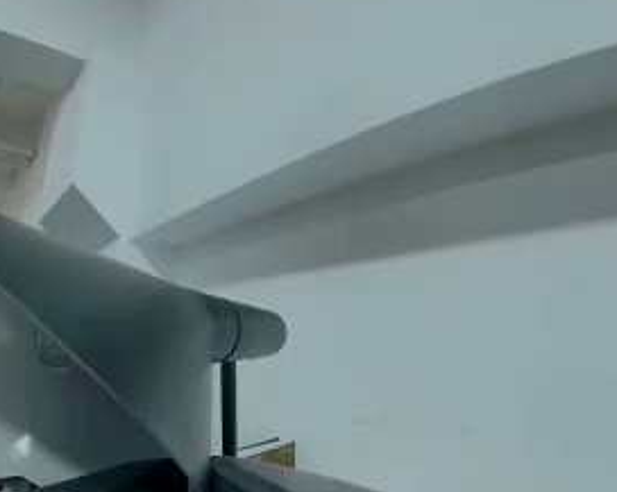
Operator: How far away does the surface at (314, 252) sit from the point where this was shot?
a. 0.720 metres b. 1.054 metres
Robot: a.
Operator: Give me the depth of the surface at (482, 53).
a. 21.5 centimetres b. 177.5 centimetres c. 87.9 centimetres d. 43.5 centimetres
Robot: d.
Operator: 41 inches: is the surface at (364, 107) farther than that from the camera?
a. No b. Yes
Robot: a.
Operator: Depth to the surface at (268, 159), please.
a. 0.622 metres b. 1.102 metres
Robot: a.
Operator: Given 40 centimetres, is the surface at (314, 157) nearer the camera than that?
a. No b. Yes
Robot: a.
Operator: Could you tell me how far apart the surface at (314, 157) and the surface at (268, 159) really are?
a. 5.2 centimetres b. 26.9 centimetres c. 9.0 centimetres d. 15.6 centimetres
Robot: c.
